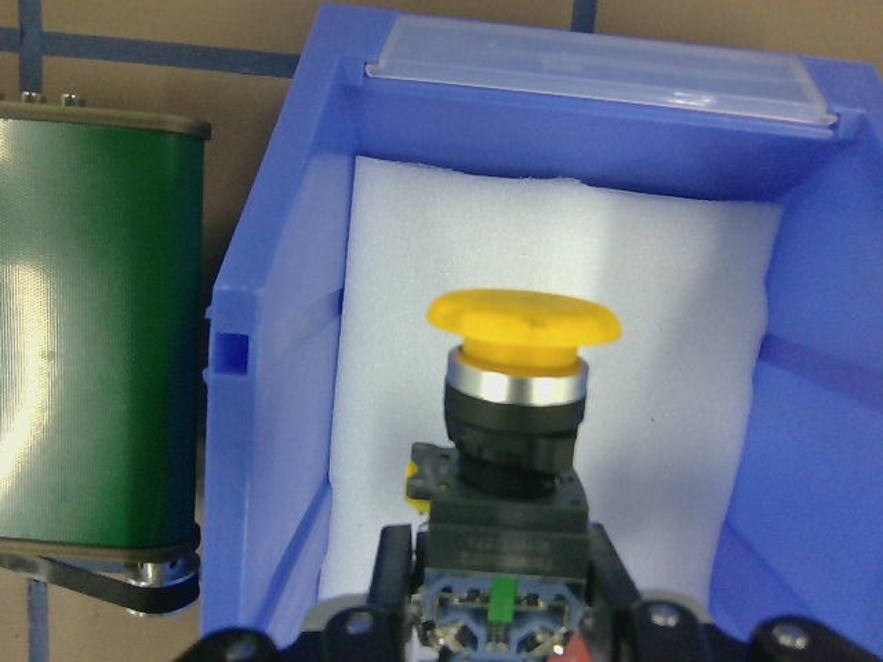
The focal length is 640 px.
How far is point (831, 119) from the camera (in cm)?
21.5
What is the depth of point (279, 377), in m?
0.176
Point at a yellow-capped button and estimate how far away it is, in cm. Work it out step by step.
Location: (516, 331)
Edge pixels: (450, 331), (620, 331)
Size in the image = 620 - 450 = 170 px
Physical size: about 3.8 cm
Depth = focal length * physical size / size in the image = 640 * 3.8 / 170 = 14.3 cm
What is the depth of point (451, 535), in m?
0.135
